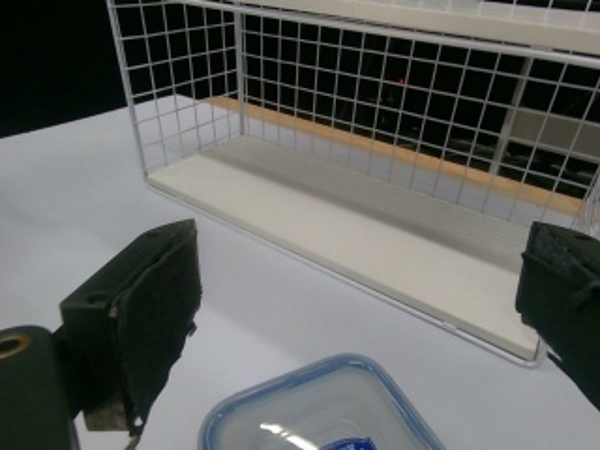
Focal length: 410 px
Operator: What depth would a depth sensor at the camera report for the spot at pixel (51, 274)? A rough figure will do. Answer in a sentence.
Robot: The estimated depth of the spot at pixel (51, 274) from the camera is 326 mm.
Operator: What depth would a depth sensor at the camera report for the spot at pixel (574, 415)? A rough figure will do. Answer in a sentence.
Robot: The estimated depth of the spot at pixel (574, 415) from the camera is 235 mm.
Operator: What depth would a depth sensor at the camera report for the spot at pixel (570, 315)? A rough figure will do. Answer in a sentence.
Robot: The estimated depth of the spot at pixel (570, 315) from the camera is 75 mm.
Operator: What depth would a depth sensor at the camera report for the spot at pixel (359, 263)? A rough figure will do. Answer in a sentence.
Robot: The estimated depth of the spot at pixel (359, 263) from the camera is 328 mm.
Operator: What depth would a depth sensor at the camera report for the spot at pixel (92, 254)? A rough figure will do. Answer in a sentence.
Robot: The estimated depth of the spot at pixel (92, 254) from the camera is 350 mm.
